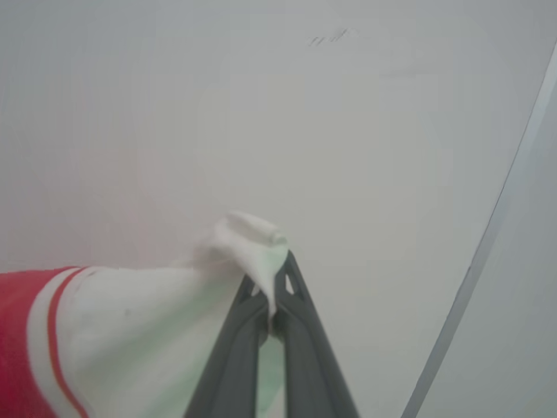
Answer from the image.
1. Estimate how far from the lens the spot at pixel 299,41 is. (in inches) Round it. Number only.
15
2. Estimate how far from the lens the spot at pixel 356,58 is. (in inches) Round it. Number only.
15
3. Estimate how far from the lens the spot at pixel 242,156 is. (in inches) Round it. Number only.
15
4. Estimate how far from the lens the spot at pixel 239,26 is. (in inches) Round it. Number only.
15
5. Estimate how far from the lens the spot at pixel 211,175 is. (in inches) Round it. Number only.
15
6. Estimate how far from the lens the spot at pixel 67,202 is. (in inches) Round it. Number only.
15
